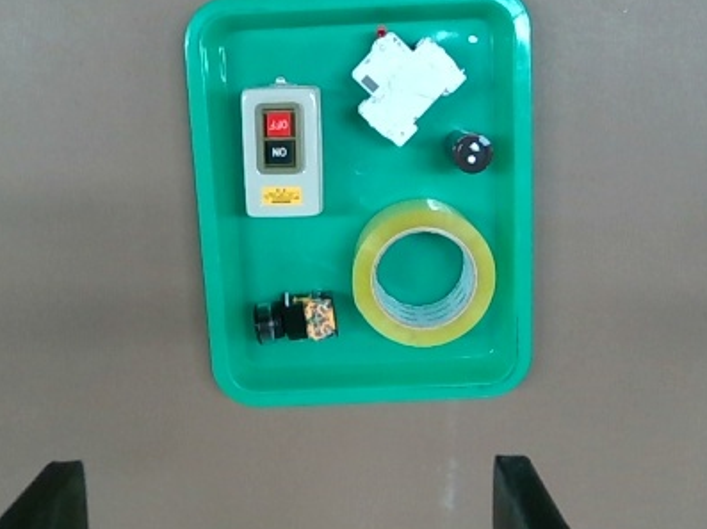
(1) Taking the green tray near 308,38 as the reference point, is the tape to the right or to the left in the picture?
Solution: Right.
(2) Measured from the green tray near 308,38, is the tape up or down in the camera frame?
Solution: Down.
(3) Which way — right or left — should the gripper move to line up with the white breaker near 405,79?
Solution: Right.
